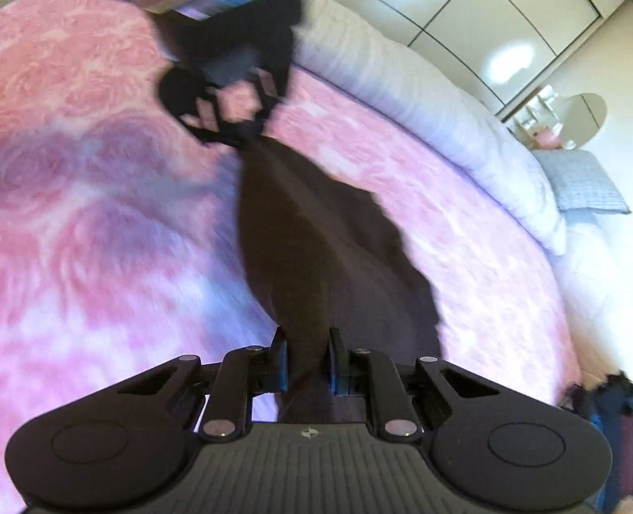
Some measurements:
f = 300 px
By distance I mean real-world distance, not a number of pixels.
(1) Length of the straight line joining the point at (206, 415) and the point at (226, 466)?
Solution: 1.8 centimetres.
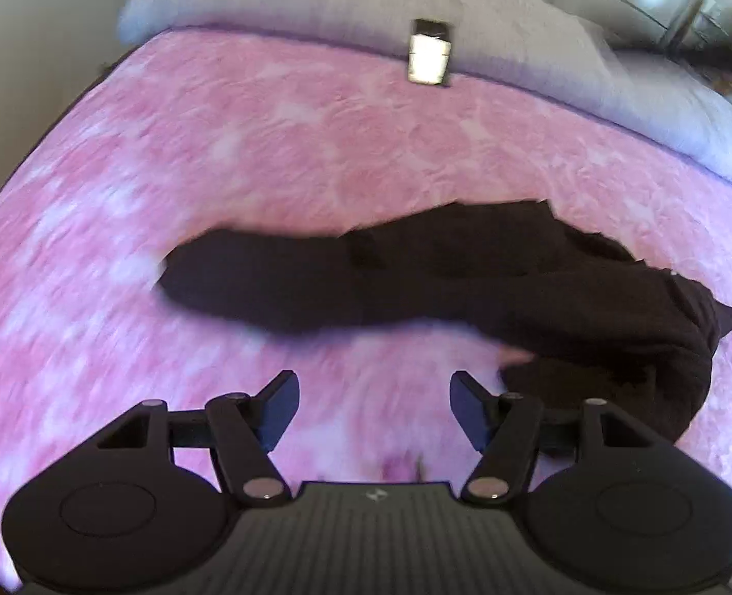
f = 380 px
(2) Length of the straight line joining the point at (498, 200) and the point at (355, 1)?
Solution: 49.1 centimetres.
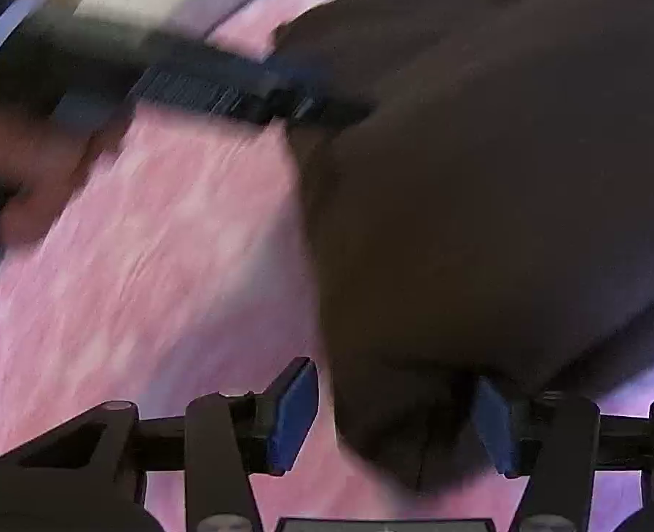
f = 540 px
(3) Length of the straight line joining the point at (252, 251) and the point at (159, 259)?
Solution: 11.9 centimetres.
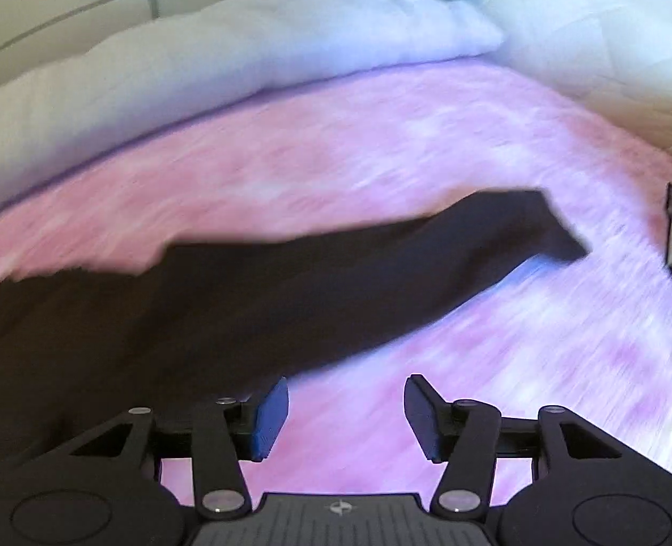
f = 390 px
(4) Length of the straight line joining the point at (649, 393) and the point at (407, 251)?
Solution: 23.8 centimetres.
